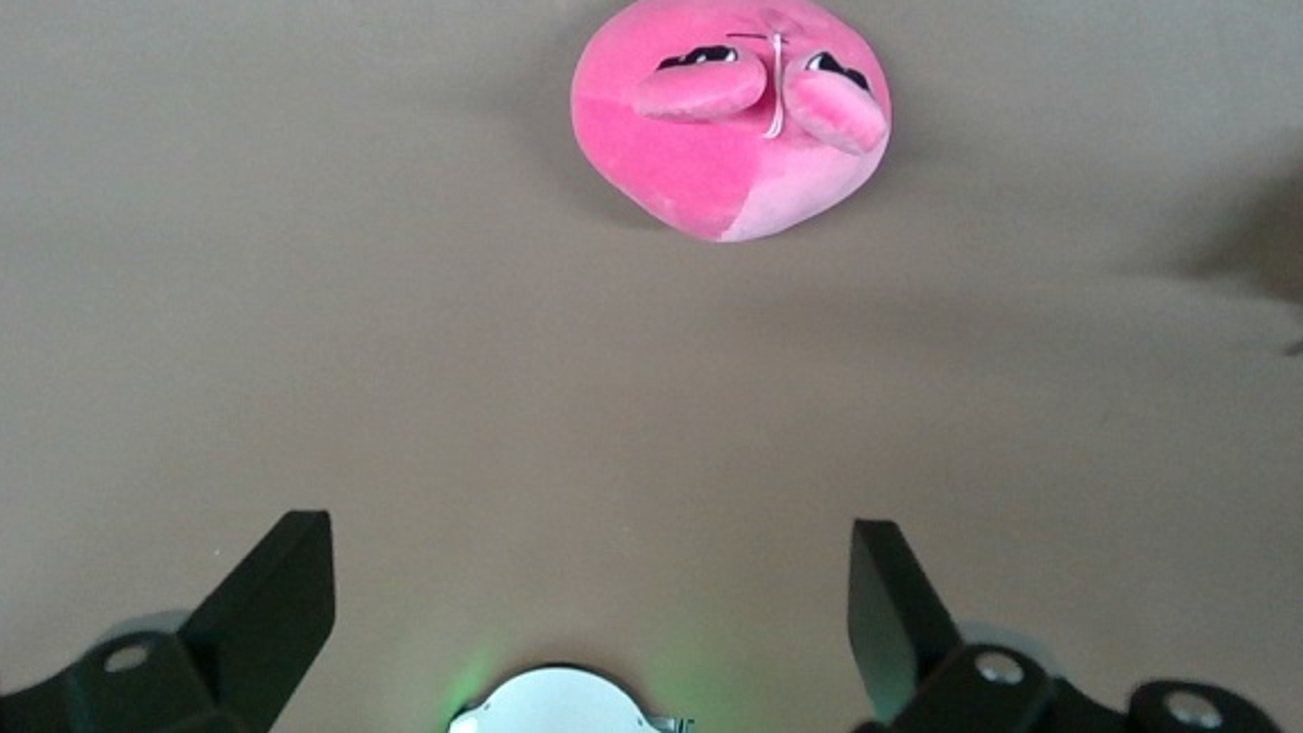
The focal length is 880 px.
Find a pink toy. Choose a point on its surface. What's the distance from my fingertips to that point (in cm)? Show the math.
Where the fingertips would meet: at (591, 574), depth: about 16.4 cm
Pink toy: at (727, 102), depth: about 39.7 cm
Forward = object depth - fingertip depth = 39.7 - 16.4 = 23.3 cm
Right of the fingertips: about 4.7 cm
Down from the fingertips: about -12.5 cm
Total distance = sqrt(forward^2 + right^2 + down^2) = sqrt(23.3^2 + 4.7^2 + (-12.5)^2) = 26.9 cm
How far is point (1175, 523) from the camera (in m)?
0.64
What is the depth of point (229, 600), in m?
0.12
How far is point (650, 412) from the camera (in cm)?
63.8
